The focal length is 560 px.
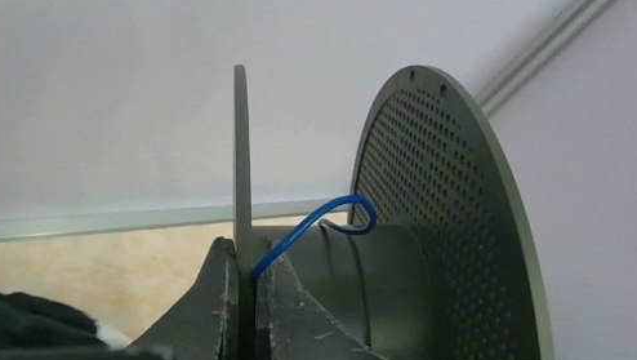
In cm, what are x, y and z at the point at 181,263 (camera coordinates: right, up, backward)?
(-16.7, -10.1, -65.7)

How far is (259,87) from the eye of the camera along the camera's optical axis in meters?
0.614

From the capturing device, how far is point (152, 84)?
20.83 inches

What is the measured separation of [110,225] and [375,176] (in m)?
0.499

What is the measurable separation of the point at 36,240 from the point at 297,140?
1.134ft

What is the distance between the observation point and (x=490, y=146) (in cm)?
14.5

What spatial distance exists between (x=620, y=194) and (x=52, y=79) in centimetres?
71.3

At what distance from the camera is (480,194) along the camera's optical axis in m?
0.148

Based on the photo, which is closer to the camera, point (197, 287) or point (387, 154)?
point (197, 287)

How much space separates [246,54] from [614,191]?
1.758 ft

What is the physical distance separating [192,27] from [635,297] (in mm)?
661

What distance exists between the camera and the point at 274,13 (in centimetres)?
53.5

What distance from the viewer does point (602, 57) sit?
792 mm

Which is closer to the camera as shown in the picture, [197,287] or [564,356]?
[197,287]

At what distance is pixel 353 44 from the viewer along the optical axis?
635 mm

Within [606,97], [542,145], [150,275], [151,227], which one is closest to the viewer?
[150,275]

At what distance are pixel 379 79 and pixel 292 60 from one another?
15.5 cm

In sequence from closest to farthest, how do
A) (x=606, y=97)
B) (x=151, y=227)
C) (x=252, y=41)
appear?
(x=252, y=41) → (x=151, y=227) → (x=606, y=97)

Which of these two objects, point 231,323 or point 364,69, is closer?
point 231,323

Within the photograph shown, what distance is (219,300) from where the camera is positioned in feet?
0.322

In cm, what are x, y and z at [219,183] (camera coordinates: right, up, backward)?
(-13.3, -0.5, -73.4)

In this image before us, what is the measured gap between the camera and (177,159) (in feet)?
2.120

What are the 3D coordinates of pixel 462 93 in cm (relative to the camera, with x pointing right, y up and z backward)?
(4.0, 2.4, -16.3)
